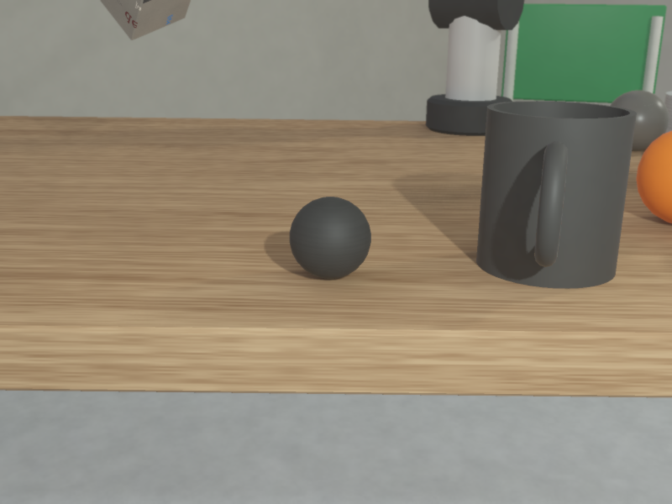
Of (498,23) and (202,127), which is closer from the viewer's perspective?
(498,23)

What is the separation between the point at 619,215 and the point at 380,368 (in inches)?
5.63

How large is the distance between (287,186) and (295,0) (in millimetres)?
3663

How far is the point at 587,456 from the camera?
1493mm

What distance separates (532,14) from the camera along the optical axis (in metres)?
2.150

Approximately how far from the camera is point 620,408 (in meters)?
1.675

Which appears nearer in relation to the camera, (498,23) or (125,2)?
(125,2)

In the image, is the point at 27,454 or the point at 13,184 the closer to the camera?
the point at 13,184

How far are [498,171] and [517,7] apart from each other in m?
0.493

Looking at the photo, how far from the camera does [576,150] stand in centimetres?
34.4

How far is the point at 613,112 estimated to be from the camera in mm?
384

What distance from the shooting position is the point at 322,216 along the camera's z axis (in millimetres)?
353

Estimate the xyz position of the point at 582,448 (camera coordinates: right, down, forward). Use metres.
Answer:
(0.491, 0.393, 1.519)

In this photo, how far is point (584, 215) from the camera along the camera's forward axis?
1.159 ft

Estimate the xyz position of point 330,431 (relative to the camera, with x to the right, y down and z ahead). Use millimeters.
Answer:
(-11, 370, 1571)

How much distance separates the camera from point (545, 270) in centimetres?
36.2

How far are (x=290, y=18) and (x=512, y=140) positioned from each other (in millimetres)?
3854
